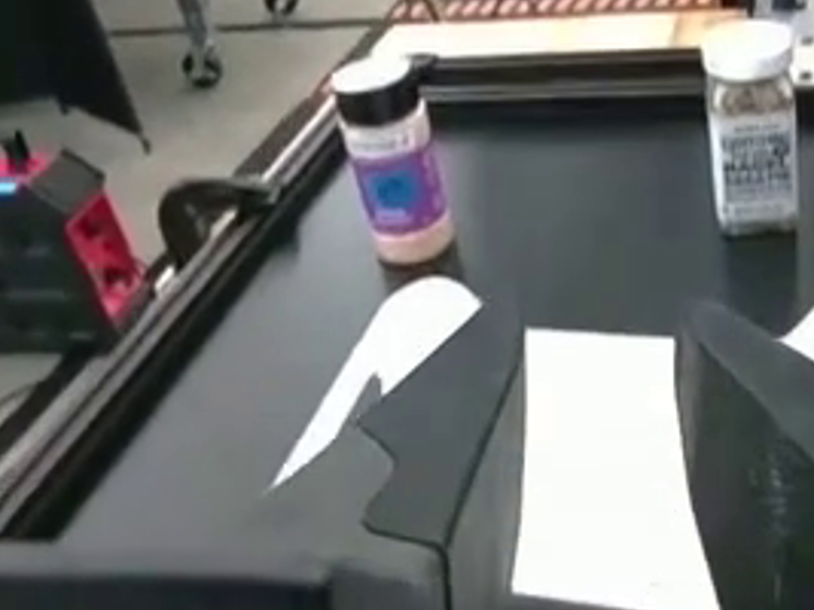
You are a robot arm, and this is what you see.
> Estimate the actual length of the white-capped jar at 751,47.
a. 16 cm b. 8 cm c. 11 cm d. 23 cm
c
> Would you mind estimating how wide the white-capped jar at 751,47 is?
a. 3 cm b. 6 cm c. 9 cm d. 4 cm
d
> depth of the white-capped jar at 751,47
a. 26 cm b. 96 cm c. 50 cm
c
